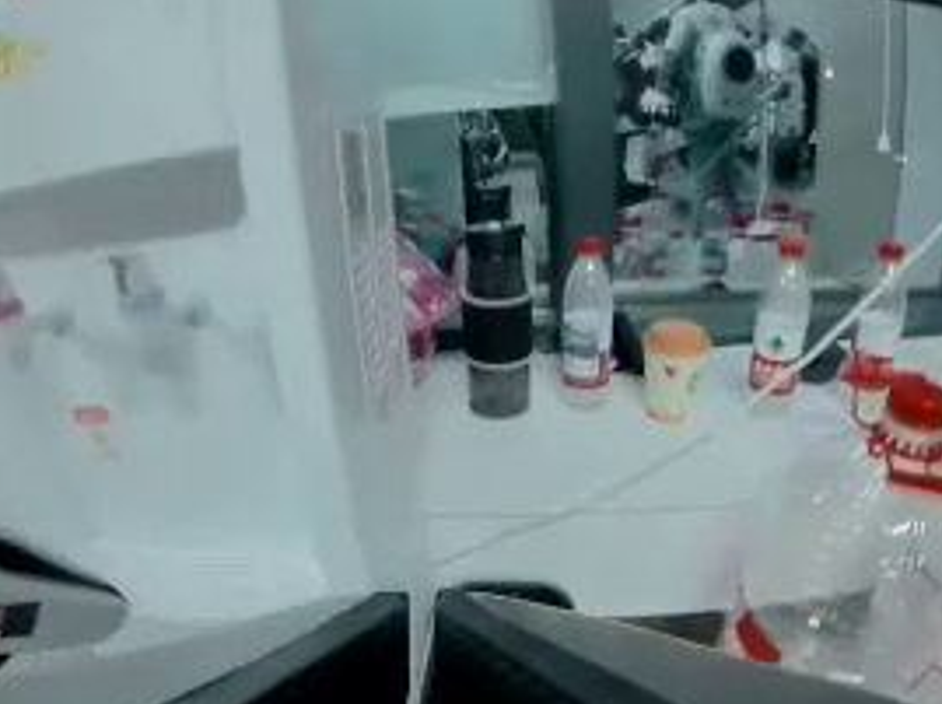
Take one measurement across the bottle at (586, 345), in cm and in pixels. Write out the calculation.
Actual size ≈ 21.6 cm
Edge pixels: (586, 239), (586, 408)
Size in pixels = 408 − 239 = 169 px
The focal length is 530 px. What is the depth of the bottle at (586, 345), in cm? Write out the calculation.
Depth = focal length × actual size ÷ size in pixels = 530 × 21.6 ÷ 169 = 67.7 cm
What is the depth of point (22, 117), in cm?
23.0
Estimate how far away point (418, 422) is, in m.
0.695
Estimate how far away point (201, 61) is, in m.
0.222
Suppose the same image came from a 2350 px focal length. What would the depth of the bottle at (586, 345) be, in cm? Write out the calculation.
Depth = focal length × actual size ÷ size in pixels = 2350 × 21.6 ÷ 169 = 300.4 cm
